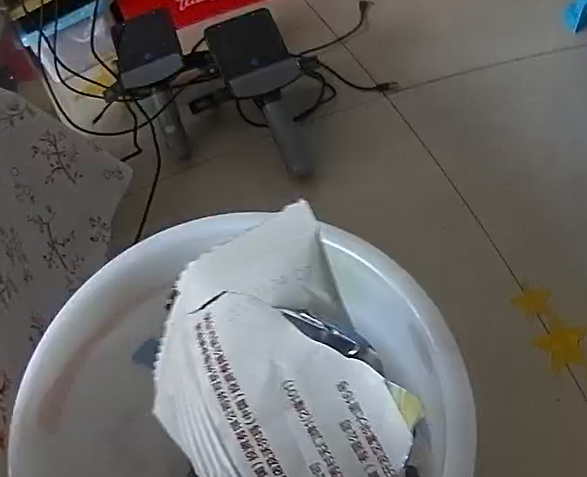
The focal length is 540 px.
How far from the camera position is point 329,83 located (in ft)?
2.46

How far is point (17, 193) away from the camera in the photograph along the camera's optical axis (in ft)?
1.20

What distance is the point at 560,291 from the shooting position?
0.52 m

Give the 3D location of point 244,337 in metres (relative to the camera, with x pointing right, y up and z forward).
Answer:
(-0.010, -0.020, 0.108)

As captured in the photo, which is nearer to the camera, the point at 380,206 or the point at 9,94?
the point at 9,94

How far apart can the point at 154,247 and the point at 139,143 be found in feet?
1.76

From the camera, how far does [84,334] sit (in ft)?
0.75

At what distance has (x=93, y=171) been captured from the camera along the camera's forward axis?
47.8 cm

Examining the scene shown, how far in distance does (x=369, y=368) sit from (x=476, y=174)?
567 mm

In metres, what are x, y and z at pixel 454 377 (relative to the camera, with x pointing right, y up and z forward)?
(0.055, -0.046, 0.174)

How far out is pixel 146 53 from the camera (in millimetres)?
677

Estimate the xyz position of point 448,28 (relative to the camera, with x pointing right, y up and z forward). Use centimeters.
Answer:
(24.0, 34.5, 79.5)

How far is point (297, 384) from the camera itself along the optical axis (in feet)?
0.34

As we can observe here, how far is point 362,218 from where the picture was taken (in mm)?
606

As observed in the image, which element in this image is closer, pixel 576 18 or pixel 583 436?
pixel 583 436

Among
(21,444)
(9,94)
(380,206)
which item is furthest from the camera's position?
(380,206)

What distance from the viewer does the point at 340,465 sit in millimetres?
96

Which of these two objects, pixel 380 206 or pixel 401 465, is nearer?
pixel 401 465

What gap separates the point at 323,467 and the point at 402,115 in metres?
0.65

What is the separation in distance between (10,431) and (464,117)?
0.64 m

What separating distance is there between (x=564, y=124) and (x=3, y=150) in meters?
0.65

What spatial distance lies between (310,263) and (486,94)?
0.67 m

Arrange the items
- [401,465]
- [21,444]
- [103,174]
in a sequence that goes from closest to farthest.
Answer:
[401,465], [21,444], [103,174]
